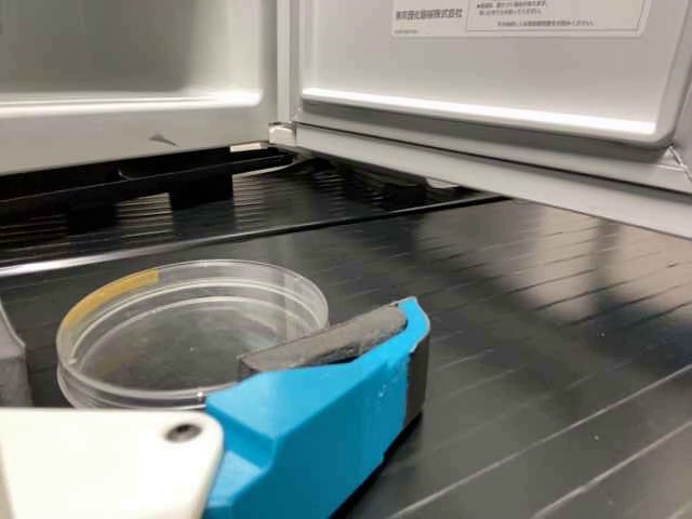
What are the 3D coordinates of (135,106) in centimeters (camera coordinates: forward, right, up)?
(32.3, -13.6, 9.9)

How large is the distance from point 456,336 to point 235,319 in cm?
9.5

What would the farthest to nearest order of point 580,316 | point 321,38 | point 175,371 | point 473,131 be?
1. point 321,38
2. point 473,131
3. point 580,316
4. point 175,371

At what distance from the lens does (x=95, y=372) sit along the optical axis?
0.167 meters

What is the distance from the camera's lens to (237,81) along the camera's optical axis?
42.7 cm

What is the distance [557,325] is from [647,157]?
0.283 ft

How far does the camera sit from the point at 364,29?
0.328 metres

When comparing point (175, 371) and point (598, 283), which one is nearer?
point (175, 371)

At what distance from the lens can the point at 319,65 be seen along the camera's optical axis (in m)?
0.373

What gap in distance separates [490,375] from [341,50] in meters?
0.261

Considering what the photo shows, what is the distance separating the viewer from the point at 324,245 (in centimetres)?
30.3

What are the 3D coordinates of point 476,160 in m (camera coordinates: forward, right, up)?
(0.286, 0.079, 0.056)

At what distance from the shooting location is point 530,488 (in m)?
0.136

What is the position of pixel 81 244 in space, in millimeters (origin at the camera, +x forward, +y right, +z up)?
(290, -154, 7)

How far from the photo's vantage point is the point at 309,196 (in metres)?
0.408

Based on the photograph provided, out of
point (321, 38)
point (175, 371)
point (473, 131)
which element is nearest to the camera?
point (175, 371)

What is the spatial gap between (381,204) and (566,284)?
16.6 cm

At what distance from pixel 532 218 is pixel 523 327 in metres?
0.167

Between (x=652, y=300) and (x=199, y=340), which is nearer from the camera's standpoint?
(x=199, y=340)

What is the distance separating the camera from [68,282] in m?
0.245

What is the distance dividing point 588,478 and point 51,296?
23.1cm

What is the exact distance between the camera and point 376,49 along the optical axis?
325mm

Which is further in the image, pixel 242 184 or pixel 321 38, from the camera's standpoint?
pixel 242 184
